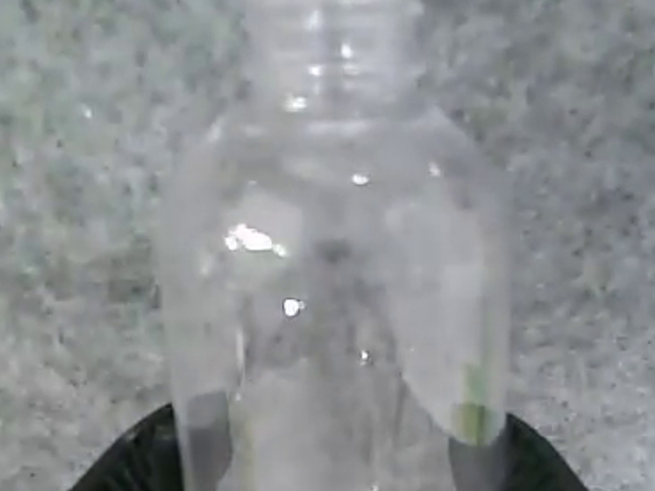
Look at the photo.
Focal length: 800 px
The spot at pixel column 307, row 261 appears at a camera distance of 0.119 m.
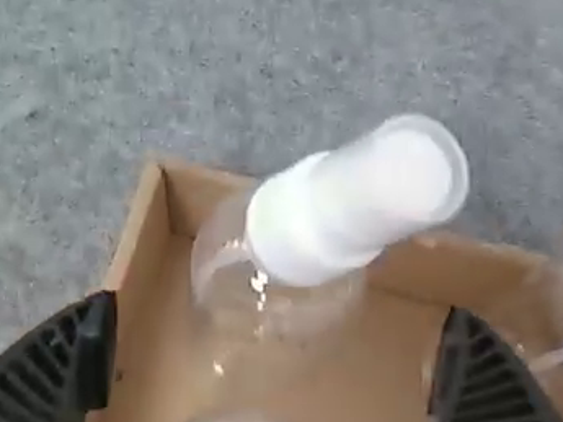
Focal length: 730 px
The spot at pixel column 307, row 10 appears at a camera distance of 0.338 m.
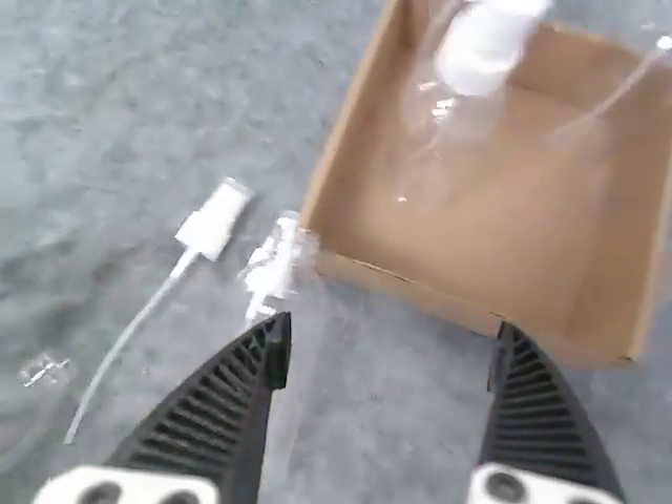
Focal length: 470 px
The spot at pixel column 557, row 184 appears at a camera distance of 0.283 m.
